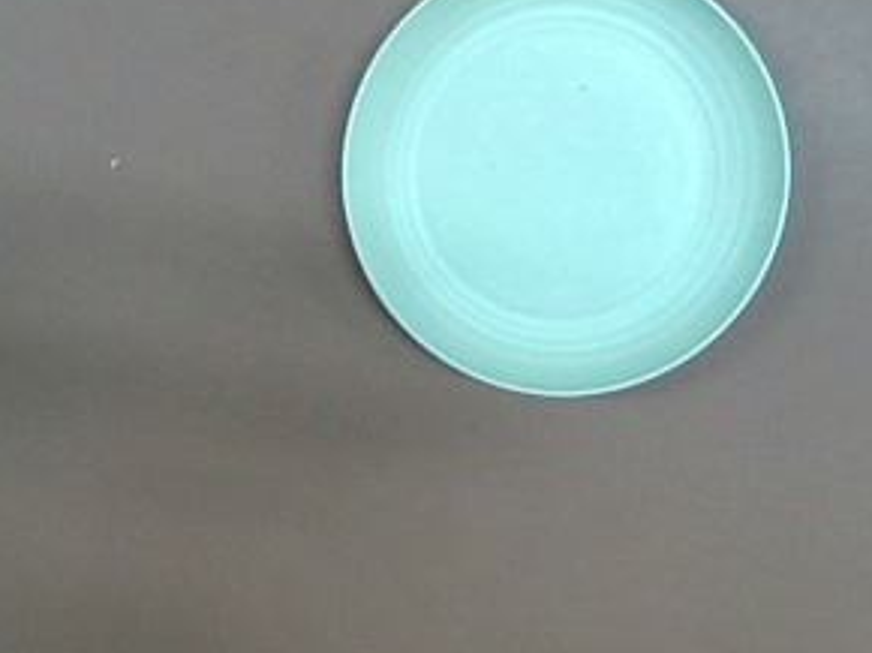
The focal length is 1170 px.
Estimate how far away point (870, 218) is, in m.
0.605
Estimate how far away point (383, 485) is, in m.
0.636
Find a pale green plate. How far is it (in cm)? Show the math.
Pixel: (566, 151)
Endpoints: (344, 173), (789, 173)
Size in the image = 789 - 344 = 445 px
Real size ≈ 22.5 cm
Distance = focal length * real size / size in the image = 1170 * 22.5 / 445 = 59.2 cm
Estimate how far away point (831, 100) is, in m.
0.598
